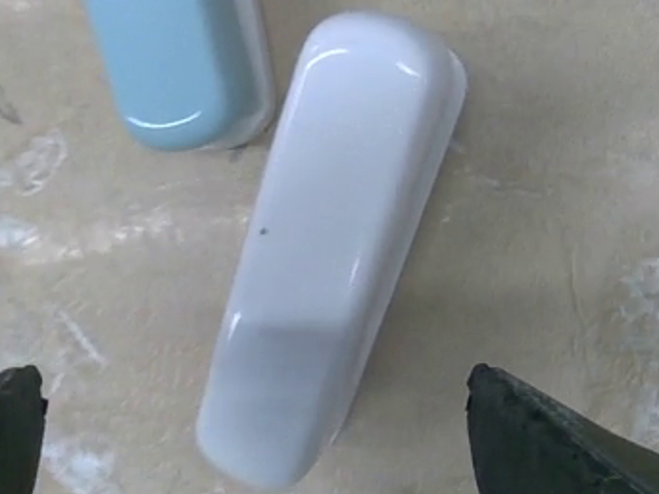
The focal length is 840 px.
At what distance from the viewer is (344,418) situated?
0.21 m

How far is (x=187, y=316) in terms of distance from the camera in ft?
0.73

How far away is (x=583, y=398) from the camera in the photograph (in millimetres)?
201

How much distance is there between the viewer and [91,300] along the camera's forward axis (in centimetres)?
22.9

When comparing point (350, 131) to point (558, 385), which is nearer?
point (350, 131)

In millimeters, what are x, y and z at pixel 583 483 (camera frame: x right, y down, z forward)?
(29, 27, 98)

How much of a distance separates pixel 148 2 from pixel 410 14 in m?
0.07

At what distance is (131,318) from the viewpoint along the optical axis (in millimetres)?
227

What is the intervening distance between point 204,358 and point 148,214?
0.04 meters

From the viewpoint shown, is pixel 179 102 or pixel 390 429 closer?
pixel 179 102

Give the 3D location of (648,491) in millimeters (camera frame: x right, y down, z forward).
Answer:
(34, 26, 91)

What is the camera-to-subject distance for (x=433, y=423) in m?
0.21

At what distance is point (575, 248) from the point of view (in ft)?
0.66

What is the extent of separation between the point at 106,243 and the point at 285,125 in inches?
3.46

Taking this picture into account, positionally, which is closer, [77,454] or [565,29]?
[565,29]

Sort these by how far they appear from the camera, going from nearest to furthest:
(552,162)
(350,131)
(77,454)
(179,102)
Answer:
(350,131) → (179,102) → (552,162) → (77,454)

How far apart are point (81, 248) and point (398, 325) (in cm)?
9.1

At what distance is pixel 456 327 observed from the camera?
0.678 ft

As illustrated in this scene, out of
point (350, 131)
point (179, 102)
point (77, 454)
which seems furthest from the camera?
point (77, 454)

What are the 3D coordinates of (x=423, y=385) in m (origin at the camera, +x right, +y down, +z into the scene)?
(0.023, 0.035, 0.209)

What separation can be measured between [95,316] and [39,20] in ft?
0.27

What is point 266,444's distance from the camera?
0.585 ft

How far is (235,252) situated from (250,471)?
0.06 meters
